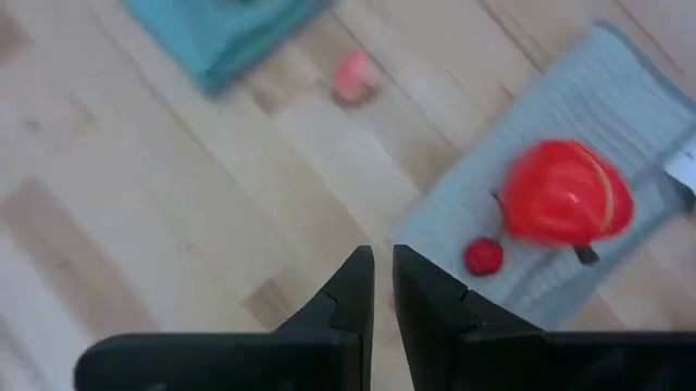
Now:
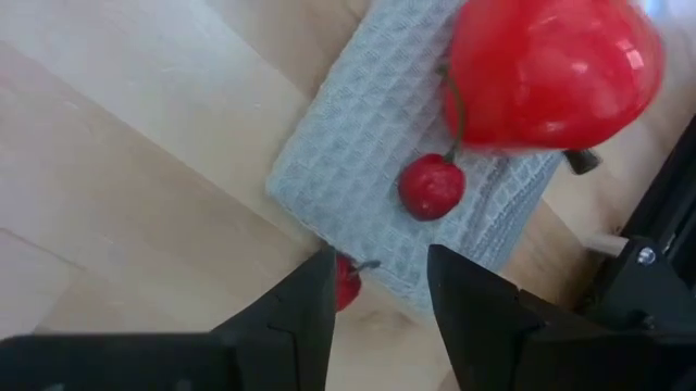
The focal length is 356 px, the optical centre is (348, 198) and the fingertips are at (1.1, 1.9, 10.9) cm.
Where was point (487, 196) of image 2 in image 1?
[530, 273]
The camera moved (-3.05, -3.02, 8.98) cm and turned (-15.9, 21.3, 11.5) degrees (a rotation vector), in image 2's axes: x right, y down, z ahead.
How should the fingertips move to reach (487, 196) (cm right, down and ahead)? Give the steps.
Same point in image 1: (530, 273)
Lens distortion: small
With the camera's turn undone = (530, 273) rotated by (15.9, -21.3, -11.5) degrees = (384, 149)
Parallax in x = 384 - 487 = -103 px
Pixels from centre = 384 - 348 = 36 px
Depth = (focal length * move right - pixels from centre * move ahead) / parallax = (356 * (-3.05) - 36 * 8.98) / (-103) = (-1085.8 - 323.28) / (-103) = -1409.08 / (-103) = 13.7 cm
Right of the camera = (x - centre x) * depth / focal length = (487 - 348) * 13.7 / 356 = 5.3 cm
Down from the camera = (y - centre y) * depth / focal length = (196 - 198) * 13.7 / 356 = -0.1 cm
From the fingertips = (right, down, depth) - fingertips = (5.3, -0.1, 13.7) - (1.1, 1.9, 10.9) = (4.2, -2.0, 2.8) cm
Between the fingers? no
